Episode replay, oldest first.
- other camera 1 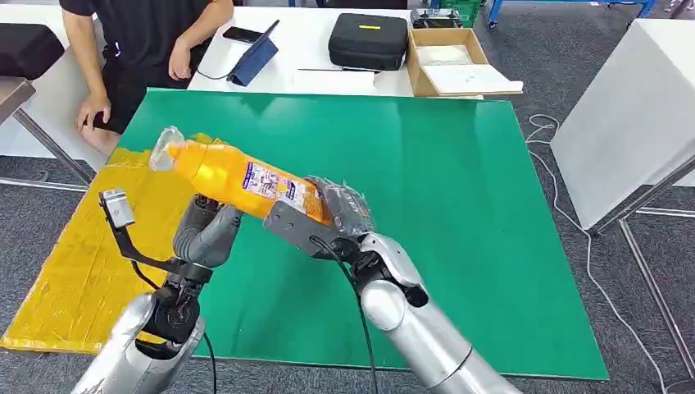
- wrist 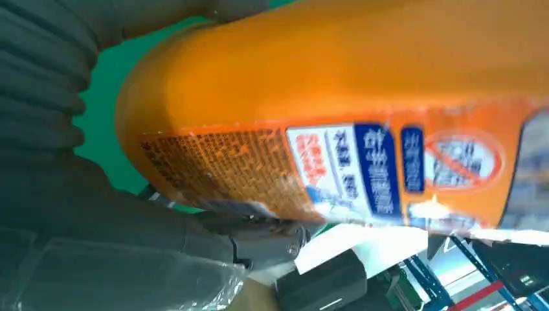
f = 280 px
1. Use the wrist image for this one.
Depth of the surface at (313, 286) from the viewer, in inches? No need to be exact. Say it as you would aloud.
Thirty-one inches
